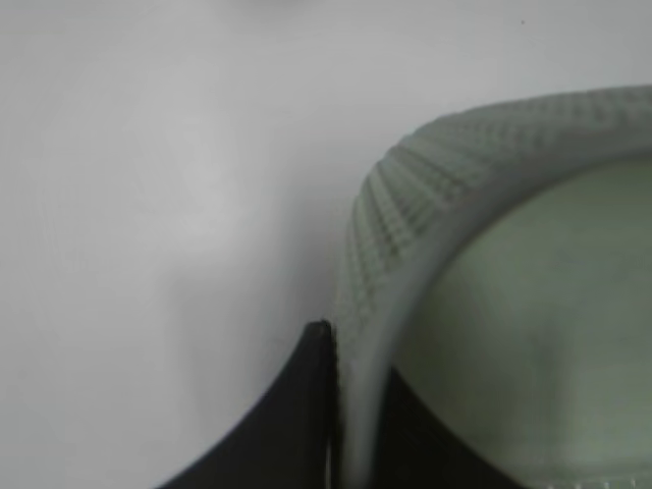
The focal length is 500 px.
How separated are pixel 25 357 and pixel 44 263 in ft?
0.126

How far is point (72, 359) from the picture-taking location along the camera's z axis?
0.201m

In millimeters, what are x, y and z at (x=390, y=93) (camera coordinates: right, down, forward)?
(26, -55, 204)

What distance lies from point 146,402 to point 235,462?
159 mm

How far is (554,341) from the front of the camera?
0.163m

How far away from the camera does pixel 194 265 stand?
0.203 m

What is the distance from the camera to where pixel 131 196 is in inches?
7.76

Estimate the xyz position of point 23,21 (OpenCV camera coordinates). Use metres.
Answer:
(-0.112, -0.076, 0.186)

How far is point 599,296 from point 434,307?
0.052m

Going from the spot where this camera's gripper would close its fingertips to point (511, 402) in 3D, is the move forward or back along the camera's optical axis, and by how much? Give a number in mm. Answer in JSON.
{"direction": "forward", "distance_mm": 46}

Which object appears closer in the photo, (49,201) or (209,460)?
(209,460)

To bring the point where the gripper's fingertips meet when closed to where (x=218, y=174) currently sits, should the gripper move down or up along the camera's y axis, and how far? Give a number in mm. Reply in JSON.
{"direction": "up", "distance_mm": 53}

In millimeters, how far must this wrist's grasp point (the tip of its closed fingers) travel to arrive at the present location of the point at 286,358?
96

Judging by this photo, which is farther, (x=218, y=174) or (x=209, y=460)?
(x=218, y=174)

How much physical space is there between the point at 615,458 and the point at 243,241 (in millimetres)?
153

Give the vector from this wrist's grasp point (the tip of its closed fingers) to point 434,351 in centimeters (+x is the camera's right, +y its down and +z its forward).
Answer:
(3.2, 0.8, 3.9)

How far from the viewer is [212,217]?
202 millimetres

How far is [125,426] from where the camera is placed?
207 millimetres

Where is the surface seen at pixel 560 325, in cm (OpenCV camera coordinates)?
(7.5, 3.1, 16.2)

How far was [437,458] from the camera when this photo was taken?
6.8 centimetres

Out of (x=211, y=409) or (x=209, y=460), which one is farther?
(x=211, y=409)

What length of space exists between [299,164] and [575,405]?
131 millimetres

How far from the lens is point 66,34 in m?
0.189

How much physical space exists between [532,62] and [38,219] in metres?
0.207

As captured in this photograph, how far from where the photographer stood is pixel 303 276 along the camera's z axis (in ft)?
0.684
